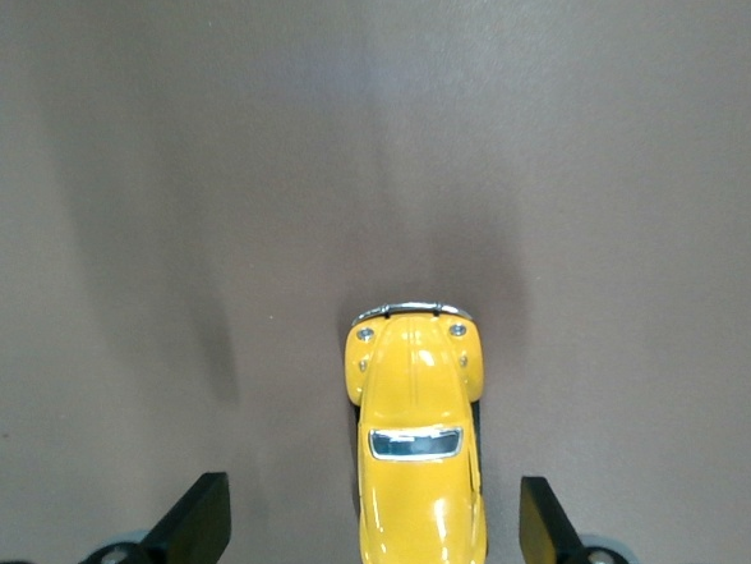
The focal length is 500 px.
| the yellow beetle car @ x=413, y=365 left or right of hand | Right |
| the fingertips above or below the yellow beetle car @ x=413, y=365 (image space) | Below |
